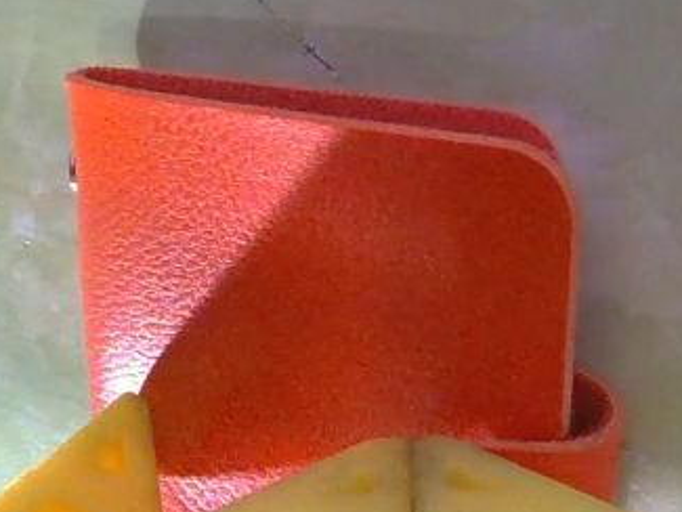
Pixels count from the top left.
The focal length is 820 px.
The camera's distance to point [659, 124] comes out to 3.5 inches.
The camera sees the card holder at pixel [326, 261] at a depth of 3.9 inches.
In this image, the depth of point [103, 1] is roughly 4.7 inches.
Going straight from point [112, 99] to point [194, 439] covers 1.9 inches.
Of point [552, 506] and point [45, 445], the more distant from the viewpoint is point [45, 445].
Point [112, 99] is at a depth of 4.2 inches.
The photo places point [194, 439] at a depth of 4.7 inches.
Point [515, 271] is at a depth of 3.6 inches.
